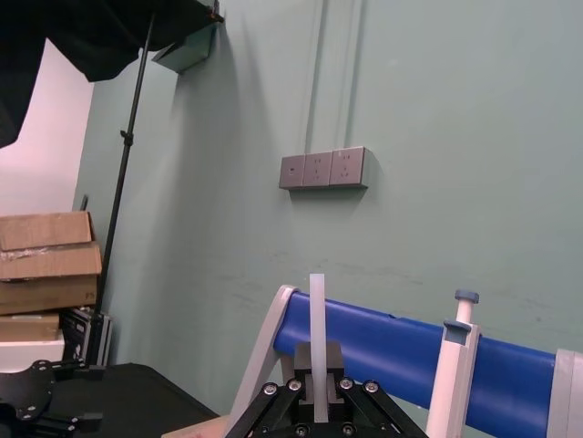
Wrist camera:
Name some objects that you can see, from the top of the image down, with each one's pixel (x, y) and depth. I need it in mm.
- black cloth: [99, 37], 1107 mm
- grey wall socket: [318, 166], 889 mm
- grey wall socket: [291, 167], 954 mm
- grey wall socket: [351, 167], 819 mm
- brown cardboard box: [47, 261], 1601 mm
- brown cardboard box: [39, 327], 1512 mm
- white box: [16, 356], 1404 mm
- blue cylinder: [511, 387], 263 mm
- black cloth: [134, 401], 650 mm

